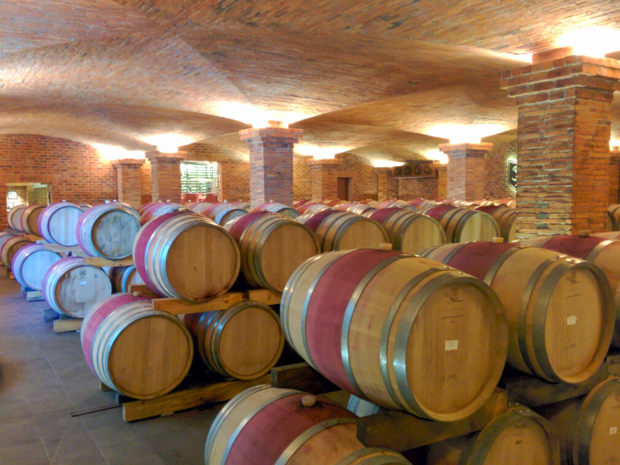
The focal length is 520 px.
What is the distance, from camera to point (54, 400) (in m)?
4.61

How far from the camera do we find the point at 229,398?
4573mm

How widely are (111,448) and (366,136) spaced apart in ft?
52.2

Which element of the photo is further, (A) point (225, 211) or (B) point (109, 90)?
(B) point (109, 90)

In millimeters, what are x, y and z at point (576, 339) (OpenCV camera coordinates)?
(1308, 527, 2570)

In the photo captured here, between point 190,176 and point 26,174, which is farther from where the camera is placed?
point 190,176

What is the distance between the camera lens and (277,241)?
4.41 metres

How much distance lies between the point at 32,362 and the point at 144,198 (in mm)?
16906

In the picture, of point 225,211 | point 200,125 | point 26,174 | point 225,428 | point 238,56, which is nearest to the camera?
point 225,428

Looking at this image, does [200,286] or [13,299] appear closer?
[200,286]

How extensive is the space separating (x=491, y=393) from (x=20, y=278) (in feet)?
28.7

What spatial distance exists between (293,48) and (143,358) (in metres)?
5.32

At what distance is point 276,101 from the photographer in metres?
10.6

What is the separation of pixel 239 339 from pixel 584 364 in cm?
269

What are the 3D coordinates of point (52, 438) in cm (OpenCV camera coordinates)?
(-191, 153, 387)

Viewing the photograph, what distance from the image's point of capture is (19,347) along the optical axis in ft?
20.5

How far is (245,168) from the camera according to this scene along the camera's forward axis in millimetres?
22887

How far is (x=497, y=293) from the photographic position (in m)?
2.65

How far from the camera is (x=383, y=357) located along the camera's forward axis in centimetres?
201

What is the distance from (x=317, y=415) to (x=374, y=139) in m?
17.8

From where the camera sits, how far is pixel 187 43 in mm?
7795

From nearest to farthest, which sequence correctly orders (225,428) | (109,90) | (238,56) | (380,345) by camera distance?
(380,345)
(225,428)
(238,56)
(109,90)

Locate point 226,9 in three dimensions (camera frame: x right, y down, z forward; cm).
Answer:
(-102, -272, 638)
